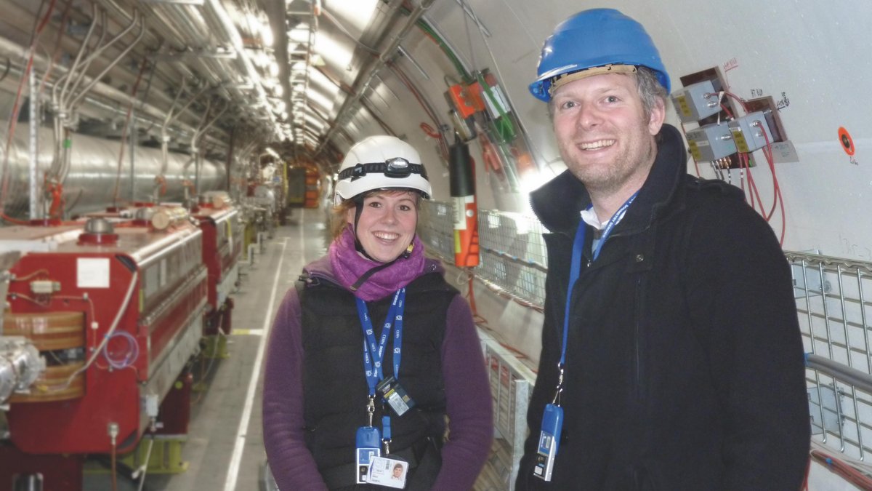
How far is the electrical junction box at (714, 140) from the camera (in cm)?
223.6
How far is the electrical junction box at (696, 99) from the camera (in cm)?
231.1
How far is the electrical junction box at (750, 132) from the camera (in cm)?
214.3
